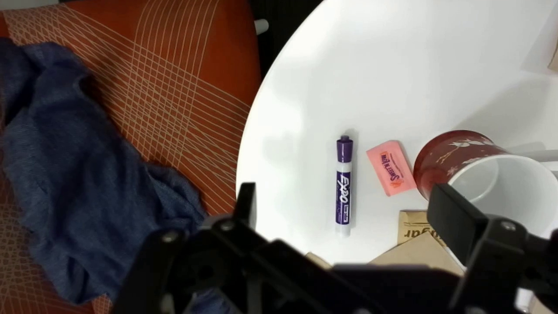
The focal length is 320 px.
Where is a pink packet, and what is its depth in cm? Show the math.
Pixel: (386, 156)
Edges: (376, 175), (406, 162)
Apparent span = √((406 - 376)² + (175 - 162)²) = 33 px
Actual span ≈ 3.5 cm
Distance = focal length · actual span / apparent span = 320 · 3.5 / 33 = 33.9 cm
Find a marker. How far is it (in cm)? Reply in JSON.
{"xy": [343, 142], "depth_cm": 34.6}
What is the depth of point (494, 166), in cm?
34.1
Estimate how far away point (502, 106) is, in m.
0.328
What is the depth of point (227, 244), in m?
0.105
